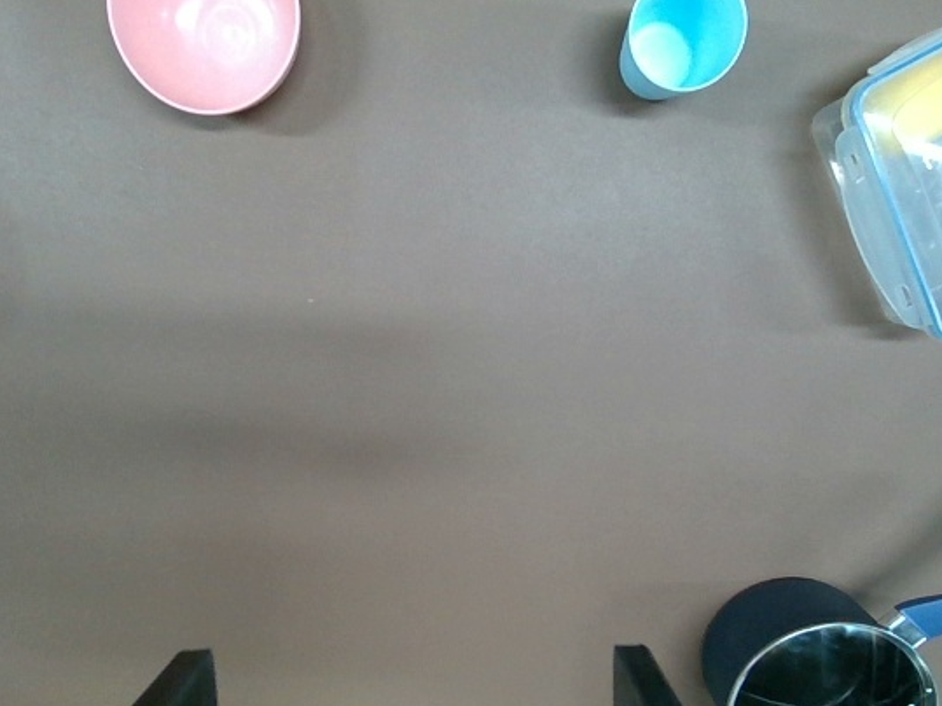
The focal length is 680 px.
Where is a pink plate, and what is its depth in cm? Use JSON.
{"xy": [210, 49], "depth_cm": 52.4}
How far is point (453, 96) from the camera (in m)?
0.536
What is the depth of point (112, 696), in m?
0.668
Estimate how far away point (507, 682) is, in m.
0.652
